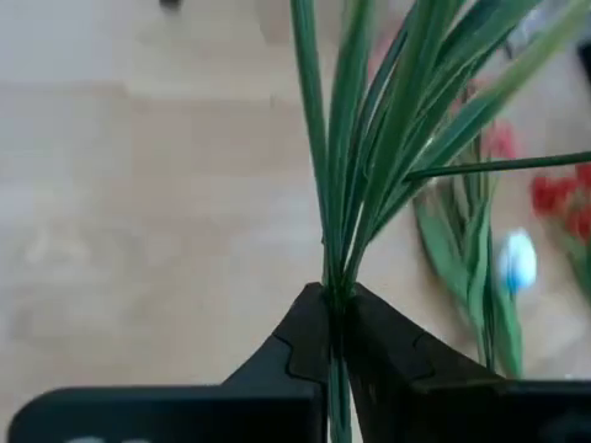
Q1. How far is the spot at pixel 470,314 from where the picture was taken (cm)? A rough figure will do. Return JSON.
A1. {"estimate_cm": 31}

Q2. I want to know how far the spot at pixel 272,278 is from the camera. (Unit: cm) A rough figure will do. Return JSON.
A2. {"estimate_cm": 24}

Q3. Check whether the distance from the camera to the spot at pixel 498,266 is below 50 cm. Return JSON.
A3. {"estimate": true}

